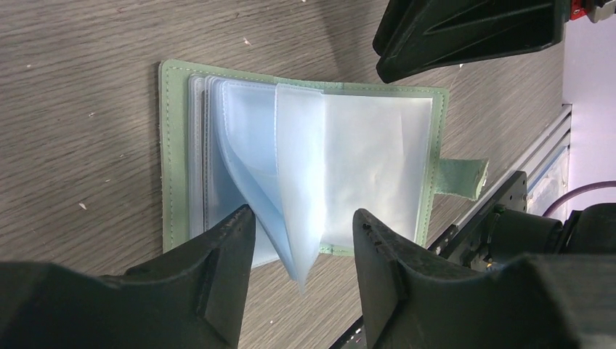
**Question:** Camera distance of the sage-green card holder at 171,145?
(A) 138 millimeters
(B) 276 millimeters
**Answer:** A

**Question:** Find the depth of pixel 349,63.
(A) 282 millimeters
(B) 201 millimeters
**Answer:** B

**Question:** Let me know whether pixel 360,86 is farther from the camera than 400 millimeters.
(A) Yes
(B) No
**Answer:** B

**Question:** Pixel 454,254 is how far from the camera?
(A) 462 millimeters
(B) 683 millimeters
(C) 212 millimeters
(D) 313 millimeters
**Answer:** D

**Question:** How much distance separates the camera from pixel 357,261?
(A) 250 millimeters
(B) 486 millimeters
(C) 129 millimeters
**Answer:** C

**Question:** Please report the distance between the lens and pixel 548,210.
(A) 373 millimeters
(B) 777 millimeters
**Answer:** A

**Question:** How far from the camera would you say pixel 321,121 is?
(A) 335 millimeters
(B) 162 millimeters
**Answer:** B

